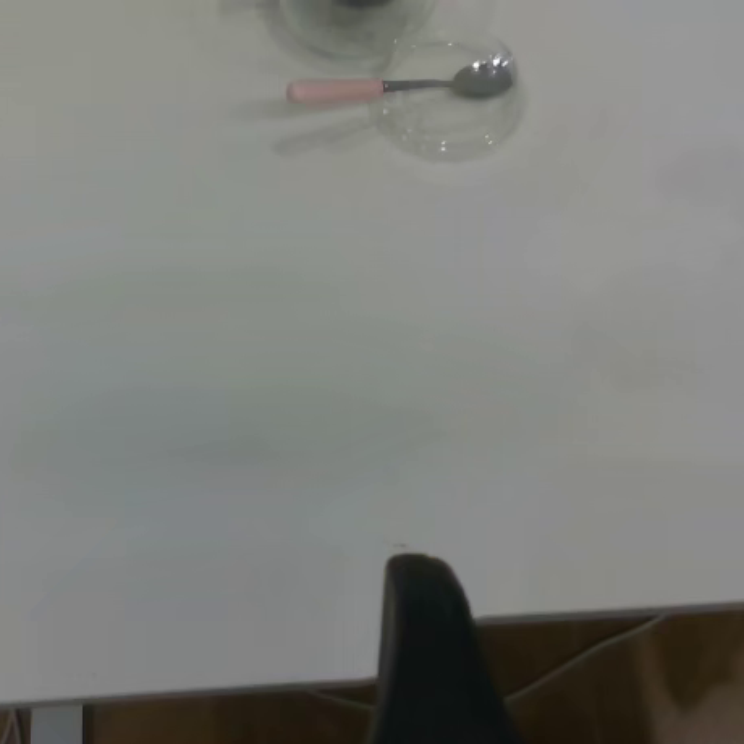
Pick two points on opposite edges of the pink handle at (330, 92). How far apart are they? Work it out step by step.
Actual span ≈ 5.6 cm
Edge pixels: (287, 92), (382, 92)
Span in pixels = 382 - 287 = 95 px
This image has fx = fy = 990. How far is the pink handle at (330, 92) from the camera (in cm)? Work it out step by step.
Distance = focal length · actual span / span in pixels = 990 · 5.6 / 95 = 58.4 cm
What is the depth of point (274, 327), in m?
0.520
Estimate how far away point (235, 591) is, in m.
0.461
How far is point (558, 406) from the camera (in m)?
0.501
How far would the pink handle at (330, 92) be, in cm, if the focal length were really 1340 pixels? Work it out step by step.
Distance = focal length · actual span / span in pixels = 1340 · 5.6 / 95 = 79.0 cm
